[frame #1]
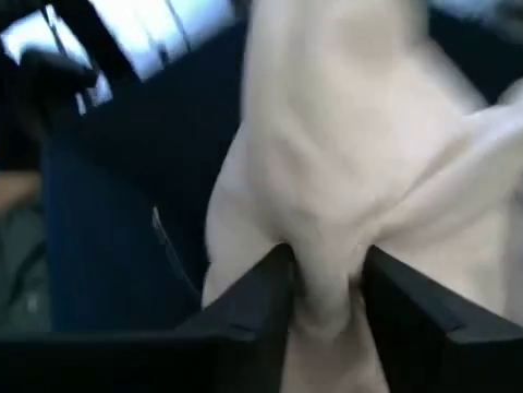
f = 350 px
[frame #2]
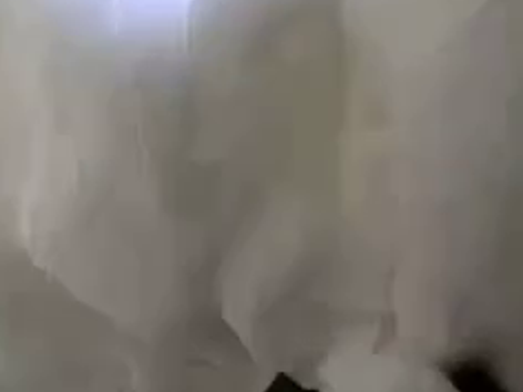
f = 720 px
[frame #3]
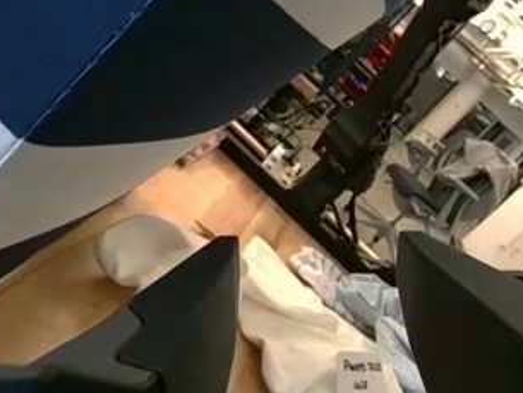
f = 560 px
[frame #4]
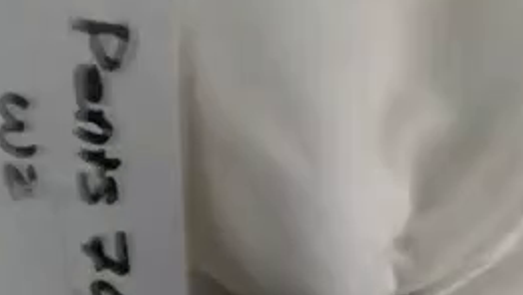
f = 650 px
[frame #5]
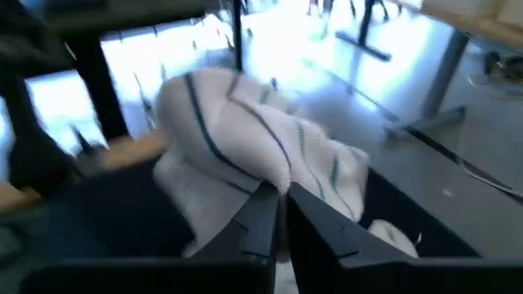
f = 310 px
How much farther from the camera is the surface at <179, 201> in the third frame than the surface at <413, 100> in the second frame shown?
18.5 inches.
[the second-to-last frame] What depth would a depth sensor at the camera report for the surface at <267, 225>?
3.7 inches.
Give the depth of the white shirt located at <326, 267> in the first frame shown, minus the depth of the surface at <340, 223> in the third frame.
-27.9 inches.
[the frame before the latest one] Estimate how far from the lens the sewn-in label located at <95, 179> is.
3.8 inches.
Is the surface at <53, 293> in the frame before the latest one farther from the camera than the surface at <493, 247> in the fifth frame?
No.
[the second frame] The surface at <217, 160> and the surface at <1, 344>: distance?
2.0 inches.
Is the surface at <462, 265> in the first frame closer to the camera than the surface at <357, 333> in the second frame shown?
No.
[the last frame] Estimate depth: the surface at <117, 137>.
36.7 inches.
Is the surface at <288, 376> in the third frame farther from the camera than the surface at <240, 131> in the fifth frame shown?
Yes.
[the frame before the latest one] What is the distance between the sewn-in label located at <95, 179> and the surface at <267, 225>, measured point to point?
1.0 inches.
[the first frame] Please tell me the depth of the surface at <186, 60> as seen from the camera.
11.2 inches.
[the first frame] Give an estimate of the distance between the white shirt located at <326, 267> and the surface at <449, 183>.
1.9 inches.
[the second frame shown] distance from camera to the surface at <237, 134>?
3.8 inches.
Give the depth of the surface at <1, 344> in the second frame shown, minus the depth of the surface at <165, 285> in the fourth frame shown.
0.8 inches.
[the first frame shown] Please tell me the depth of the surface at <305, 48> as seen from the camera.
4.1 inches.
